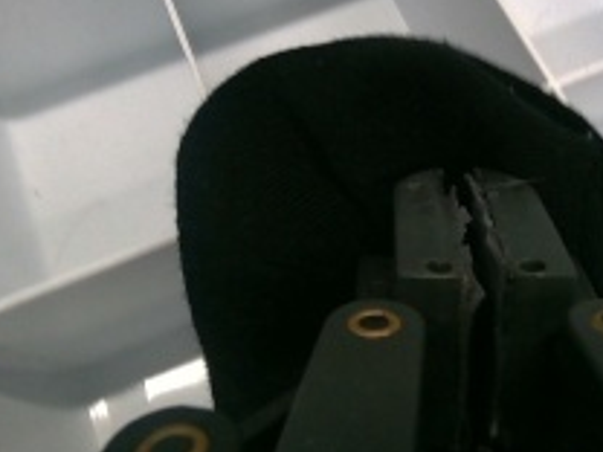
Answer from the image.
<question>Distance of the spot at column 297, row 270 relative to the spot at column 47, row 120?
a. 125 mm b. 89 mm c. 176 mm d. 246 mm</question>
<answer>a.</answer>
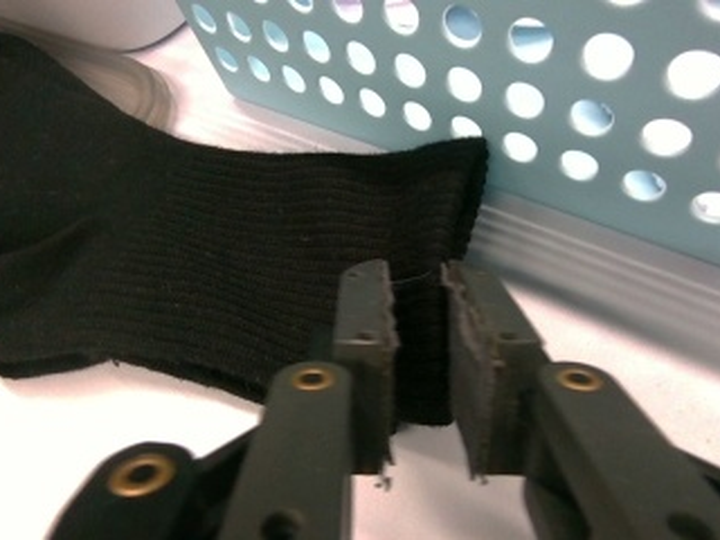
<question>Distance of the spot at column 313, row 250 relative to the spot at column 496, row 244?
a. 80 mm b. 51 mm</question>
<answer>b.</answer>
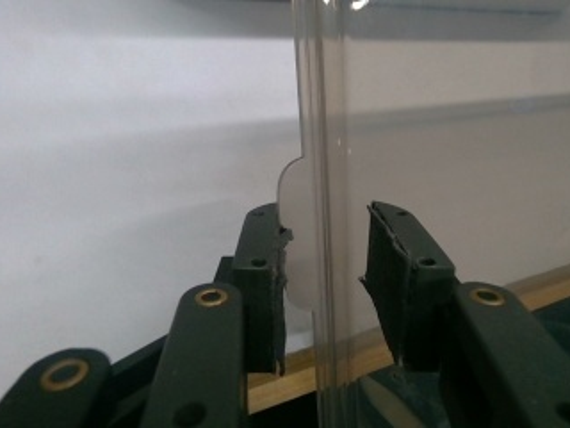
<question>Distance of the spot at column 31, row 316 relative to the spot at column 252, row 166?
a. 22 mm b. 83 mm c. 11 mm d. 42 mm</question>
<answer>b.</answer>
